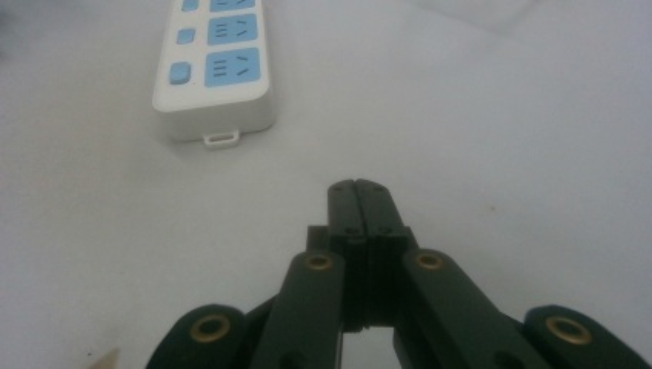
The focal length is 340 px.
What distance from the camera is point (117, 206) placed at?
0.625 feet

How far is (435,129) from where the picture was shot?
21.4 centimetres

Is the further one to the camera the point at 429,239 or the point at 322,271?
the point at 429,239

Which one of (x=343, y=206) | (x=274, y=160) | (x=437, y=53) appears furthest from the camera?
(x=437, y=53)

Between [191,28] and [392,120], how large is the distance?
6.21 inches

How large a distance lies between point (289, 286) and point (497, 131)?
195 mm

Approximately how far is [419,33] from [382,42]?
33 millimetres

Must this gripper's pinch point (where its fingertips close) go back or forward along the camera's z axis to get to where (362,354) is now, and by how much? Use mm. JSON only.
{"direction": "forward", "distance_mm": 33}

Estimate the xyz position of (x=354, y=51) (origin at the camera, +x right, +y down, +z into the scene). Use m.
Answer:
(0.023, -0.104, 0.261)

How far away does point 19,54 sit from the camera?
0.274 meters

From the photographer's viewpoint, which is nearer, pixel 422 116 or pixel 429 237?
pixel 429 237

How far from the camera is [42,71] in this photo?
0.859 feet

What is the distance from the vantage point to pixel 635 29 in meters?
0.267

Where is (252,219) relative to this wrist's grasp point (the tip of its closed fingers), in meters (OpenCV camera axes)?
(-0.049, 0.013, 0.071)

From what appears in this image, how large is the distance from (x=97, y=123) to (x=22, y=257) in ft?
0.316

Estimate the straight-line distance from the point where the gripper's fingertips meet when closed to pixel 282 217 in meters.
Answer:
0.079

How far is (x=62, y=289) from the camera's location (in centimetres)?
16.5

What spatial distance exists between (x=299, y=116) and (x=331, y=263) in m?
0.166

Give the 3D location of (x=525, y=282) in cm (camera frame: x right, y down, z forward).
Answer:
(9.6, 4.7, 15.9)

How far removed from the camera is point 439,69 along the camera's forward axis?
24.7 cm

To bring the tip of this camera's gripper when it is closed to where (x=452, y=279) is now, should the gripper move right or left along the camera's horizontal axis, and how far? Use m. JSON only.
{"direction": "right", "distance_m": 0.017}

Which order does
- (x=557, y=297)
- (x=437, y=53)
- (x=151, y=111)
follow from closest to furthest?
(x=557, y=297) → (x=151, y=111) → (x=437, y=53)

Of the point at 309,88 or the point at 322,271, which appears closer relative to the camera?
the point at 322,271

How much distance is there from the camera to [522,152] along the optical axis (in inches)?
7.95

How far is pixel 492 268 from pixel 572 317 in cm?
11.4

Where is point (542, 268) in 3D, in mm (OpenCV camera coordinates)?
(106, 41, 163)

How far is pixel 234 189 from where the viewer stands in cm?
19.4
